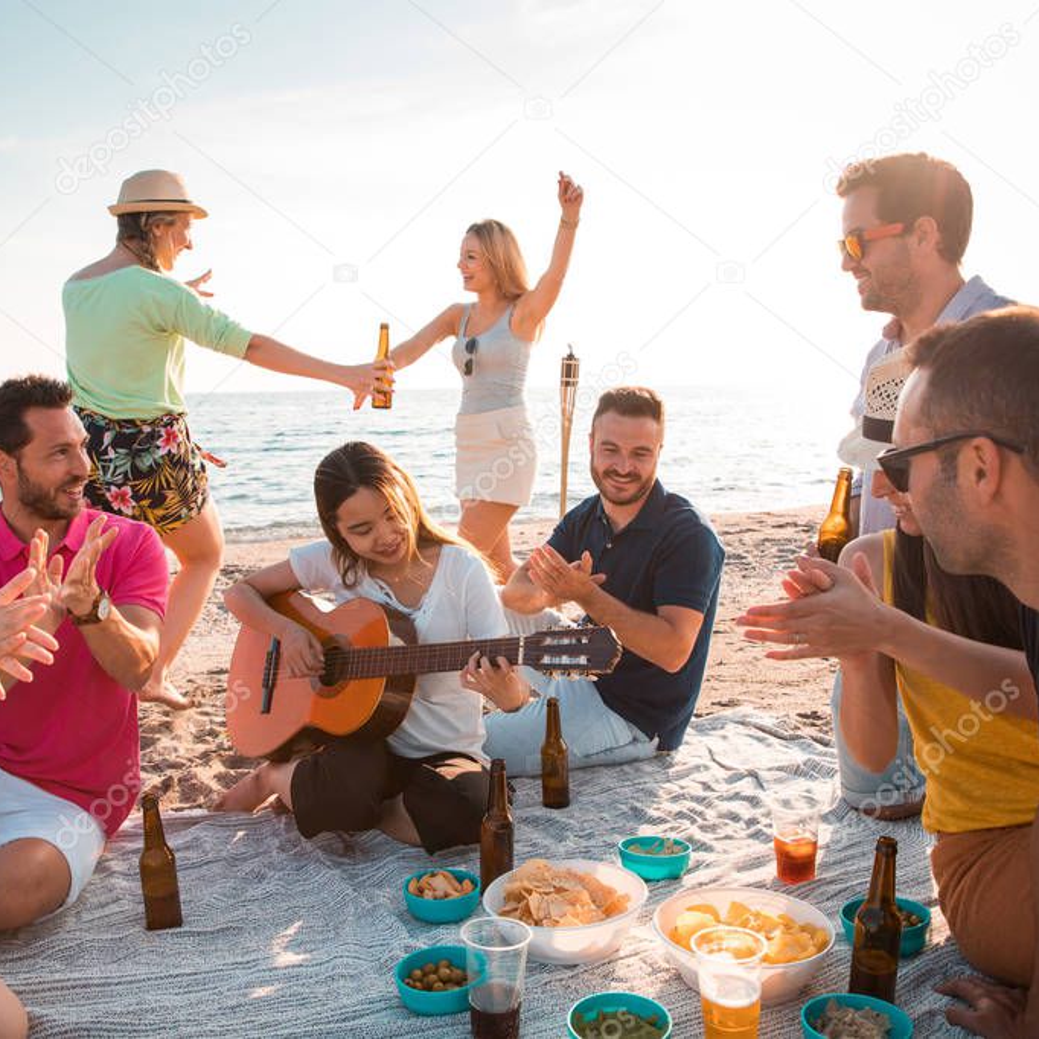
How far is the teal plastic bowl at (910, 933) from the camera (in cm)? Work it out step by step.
Opposite edges: (839, 914), (930, 933)
Actual size ~ 27.2 cm
Apparent size = sqrt((930 - 839)**2 + (933 - 914)**2) = 93 px
Focal length ~ 1030 px
Depth = focal length * actual size / apparent size = 1030 * 27.2 / 93 = 301.2 cm
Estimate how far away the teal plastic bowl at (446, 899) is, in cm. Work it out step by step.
Opposite edges: (402, 896), (481, 896)
Actual size ~ 25.7 cm
Apparent size = 481 - 402 = 79 px
Depth = focal length * actual size / apparent size = 1030 * 25.7 / 79 = 335.1 cm
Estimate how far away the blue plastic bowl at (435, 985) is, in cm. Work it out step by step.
Opposite edges: (393, 980), (468, 980)
Actual size ~ 20.7 cm
Apparent size = 468 - 393 = 75 px
Depth = focal length * actual size / apparent size = 1030 * 20.7 / 75 = 284.3 cm
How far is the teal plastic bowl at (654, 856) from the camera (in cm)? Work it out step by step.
Opposite edges: (618, 858), (691, 858)
Actual size ~ 25.7 cm
Apparent size = 691 - 618 = 73 px
Depth = focal length * actual size / apparent size = 1030 * 25.7 / 73 = 362.6 cm
